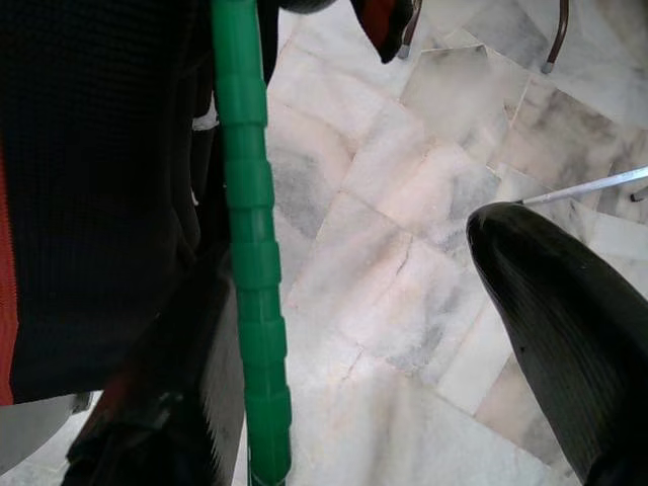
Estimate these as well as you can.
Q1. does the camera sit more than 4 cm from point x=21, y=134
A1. Yes

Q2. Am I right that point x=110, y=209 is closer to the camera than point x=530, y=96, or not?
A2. Yes

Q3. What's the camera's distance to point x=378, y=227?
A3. 90.3 cm

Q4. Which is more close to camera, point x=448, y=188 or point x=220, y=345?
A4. Point x=220, y=345

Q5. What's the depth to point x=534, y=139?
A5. 109.9 cm

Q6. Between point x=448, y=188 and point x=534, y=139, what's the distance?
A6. 32.9 cm

